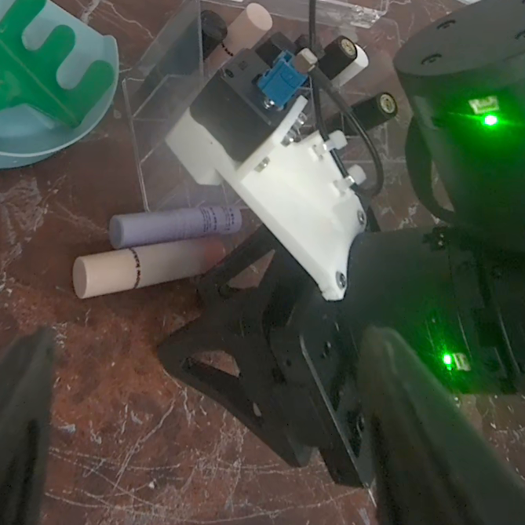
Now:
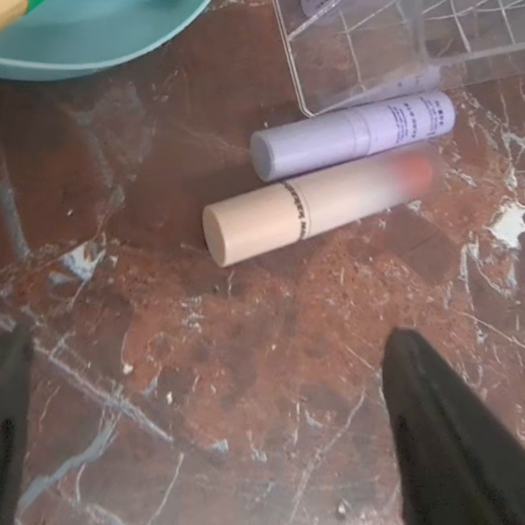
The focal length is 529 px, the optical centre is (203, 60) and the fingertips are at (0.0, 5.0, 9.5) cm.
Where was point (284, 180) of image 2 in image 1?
[129, 247]
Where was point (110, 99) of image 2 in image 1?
[19, 187]
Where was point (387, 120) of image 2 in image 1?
[198, 217]
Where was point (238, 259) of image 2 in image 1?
[94, 294]
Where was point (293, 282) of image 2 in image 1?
[130, 322]
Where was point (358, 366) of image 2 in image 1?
[170, 385]
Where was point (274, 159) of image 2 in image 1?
[123, 233]
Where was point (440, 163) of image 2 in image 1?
[230, 251]
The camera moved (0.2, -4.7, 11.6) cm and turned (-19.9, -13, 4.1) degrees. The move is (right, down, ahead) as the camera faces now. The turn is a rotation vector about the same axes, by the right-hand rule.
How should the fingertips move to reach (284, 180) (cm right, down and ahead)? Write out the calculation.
Same point in image 1: (129, 247)
Lens distortion: small
Corrected for the turn = (129, 247) rotated by (19.9, 13, -4.1) degrees = (258, 55)
Shift in y = 55 - 180 = -125 px
Pixels from centre = 55 - 60 = -5 px
Depth = (focal length × move down - pixels from centre × move ahead) / shift = (529 × (-4.7) - (-5) × 11.6) / (-125) = (-2486.3 - (-58)) / (-125) = -2428.3 / (-125) = 19.4 cm
Right of the camera ≈ 3.0 cm
Down from the camera ≈ 4.1 cm
From the fingertips = (right, down, depth) - fingertips = (3.0, 4.1, 19.4) - (0.0, 5.0, 9.5) = (3.0, -0.9, 9.9) cm
If I closed now, would that point be between the fingertips? no
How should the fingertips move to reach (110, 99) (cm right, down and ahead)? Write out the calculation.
Same point in image 1: (19, 187)
Lens distortion: small, but non-square pixels can throw off triangulation
Depth ≈ 18.2 cm
Right of the camera = (x - centre x) × depth / focal length = (110 - 203) × 18.2 / 529 = -3.2 cm
Down from the camera = (y - centre y) × depth / focal length = (99 - 60) × 18.2 / 529 = 1.3 cm
From the fingertips = (right, down, depth) - fingertips = (-3.2, 1.3, 18.2) - (0.0, 5.0, 9.5) = (-3.2, -3.7, 8.7) cm
If I closed now, would that point be between the fingertips? no
